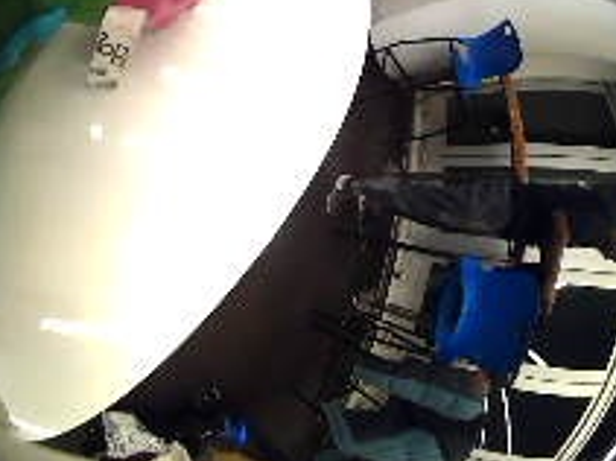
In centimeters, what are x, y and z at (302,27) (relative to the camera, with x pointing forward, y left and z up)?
(13.7, 0.3, 17.1)

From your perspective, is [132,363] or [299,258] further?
[299,258]

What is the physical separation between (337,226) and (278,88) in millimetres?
1333

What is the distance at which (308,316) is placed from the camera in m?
1.352

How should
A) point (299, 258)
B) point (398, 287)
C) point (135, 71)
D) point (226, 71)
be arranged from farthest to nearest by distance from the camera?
point (398, 287), point (299, 258), point (226, 71), point (135, 71)

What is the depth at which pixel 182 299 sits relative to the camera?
10.9 centimetres

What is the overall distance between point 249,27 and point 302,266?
1208 millimetres

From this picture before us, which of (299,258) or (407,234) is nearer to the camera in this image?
(299,258)

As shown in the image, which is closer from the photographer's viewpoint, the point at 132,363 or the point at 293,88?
the point at 132,363

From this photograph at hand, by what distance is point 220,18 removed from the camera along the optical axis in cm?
9.3

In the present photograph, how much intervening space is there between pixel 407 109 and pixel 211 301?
2615 mm

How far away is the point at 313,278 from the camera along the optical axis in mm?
1349

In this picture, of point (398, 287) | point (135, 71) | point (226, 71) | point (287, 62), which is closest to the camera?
point (135, 71)

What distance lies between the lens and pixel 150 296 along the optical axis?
0.317 feet

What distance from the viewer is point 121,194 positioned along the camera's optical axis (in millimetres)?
81

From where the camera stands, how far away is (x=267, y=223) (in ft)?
0.469

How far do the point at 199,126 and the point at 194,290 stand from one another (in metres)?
0.093

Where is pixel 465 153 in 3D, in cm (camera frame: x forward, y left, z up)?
(188.0, -166.4, 76.9)

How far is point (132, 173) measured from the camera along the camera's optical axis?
8.4cm

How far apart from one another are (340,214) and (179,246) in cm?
137.1

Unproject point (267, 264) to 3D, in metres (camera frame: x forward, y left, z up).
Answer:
(1.081, 0.204, -0.171)

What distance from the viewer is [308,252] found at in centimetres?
128.1

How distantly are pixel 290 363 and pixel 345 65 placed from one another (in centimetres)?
153.6
